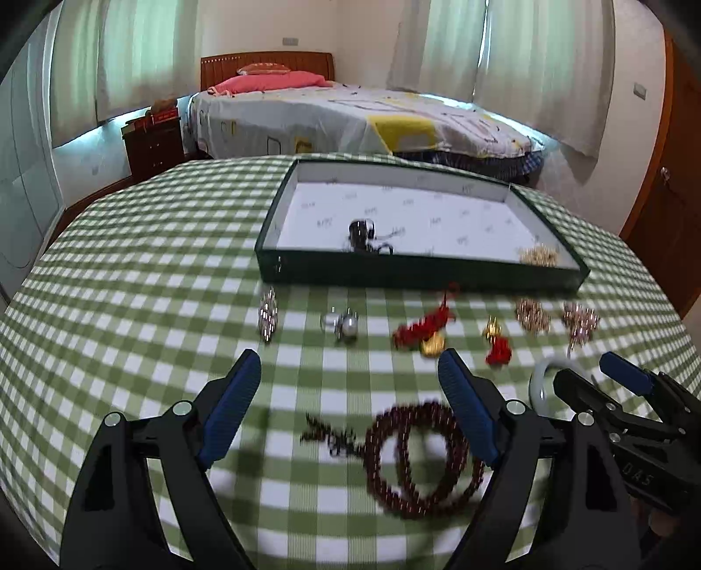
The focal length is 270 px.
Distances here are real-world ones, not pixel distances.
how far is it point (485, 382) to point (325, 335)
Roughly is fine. 11 cm.
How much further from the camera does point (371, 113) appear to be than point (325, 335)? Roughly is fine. 36 cm.
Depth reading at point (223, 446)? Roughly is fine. 7 cm.
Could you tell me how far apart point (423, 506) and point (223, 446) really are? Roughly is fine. 10 cm.
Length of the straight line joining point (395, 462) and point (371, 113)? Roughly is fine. 64 cm.
